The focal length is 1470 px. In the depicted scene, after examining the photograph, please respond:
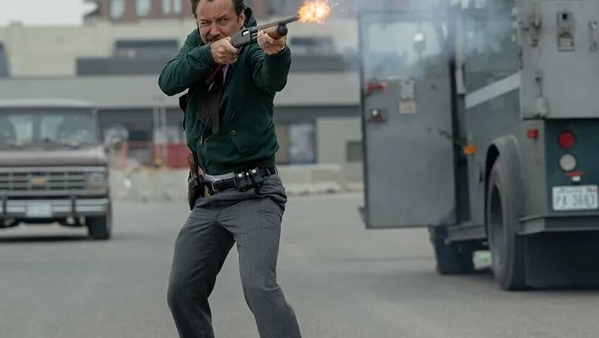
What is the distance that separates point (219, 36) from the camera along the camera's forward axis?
6.46m

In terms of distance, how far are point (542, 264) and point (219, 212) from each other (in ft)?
23.8

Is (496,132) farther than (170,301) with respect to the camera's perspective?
Yes

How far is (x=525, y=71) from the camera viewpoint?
12.6 m

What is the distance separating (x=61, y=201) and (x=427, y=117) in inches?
372

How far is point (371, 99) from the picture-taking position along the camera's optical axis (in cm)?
1545

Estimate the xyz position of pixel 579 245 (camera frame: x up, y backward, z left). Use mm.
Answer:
(-693, -13406, -2531)

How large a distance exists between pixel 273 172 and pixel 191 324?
790 mm

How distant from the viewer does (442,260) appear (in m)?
16.2

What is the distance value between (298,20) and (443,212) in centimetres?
940

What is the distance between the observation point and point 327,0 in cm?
633

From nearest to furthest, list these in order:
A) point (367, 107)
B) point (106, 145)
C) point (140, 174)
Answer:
point (367, 107), point (106, 145), point (140, 174)

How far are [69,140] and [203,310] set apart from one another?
17.5 metres

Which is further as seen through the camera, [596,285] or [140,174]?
[140,174]

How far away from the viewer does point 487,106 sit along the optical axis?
14.3m

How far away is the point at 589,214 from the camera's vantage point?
498 inches

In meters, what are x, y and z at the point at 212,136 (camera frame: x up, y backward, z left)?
(0.14, -6.60, 0.39)

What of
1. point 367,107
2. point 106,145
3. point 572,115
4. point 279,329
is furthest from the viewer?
point 106,145

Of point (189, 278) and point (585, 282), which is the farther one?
point (585, 282)

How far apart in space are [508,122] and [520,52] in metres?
1.01

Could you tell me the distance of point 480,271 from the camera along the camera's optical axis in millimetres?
16923

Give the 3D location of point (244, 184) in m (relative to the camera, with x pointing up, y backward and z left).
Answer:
(-0.07, -6.50, 0.24)

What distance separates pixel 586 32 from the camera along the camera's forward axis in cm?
1267
